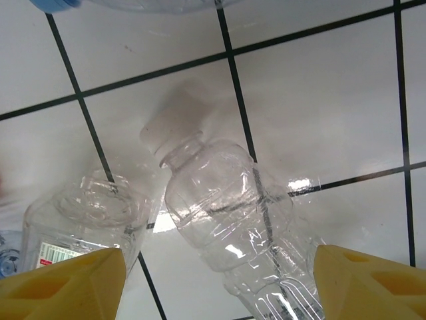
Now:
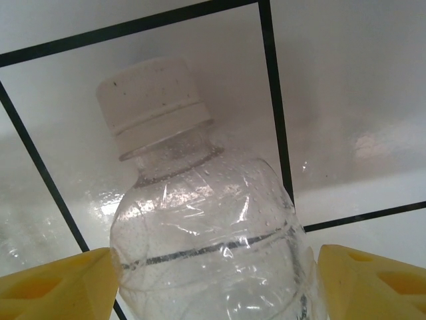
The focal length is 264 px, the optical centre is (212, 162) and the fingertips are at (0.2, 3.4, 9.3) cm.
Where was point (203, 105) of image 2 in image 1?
[192, 124]
